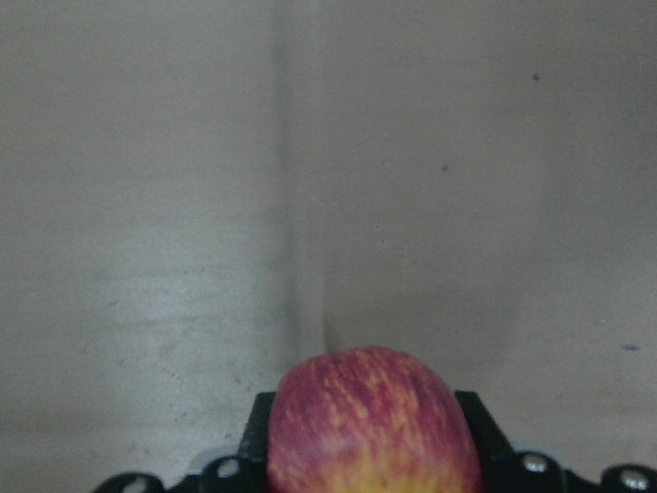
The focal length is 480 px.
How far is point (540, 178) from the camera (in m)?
0.185
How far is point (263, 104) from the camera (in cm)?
18.7
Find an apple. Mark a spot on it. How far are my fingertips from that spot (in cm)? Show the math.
Where the fingertips would meet: at (365, 418), depth ≈ 16.0 cm
Apple: at (365, 421), depth ≈ 12.0 cm
Ahead = object depth - fingertip depth = 12.0 - 16.0 = -4.0 cm
Right of the fingertips ≈ -0.3 cm
Down from the fingertips ≈ -1.4 cm
Total distance = √(ahead² + right² + down²) = √((-4.0)² + (-0.3)² + (-1.4)²) = 4.2 cm
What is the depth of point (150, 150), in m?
0.190
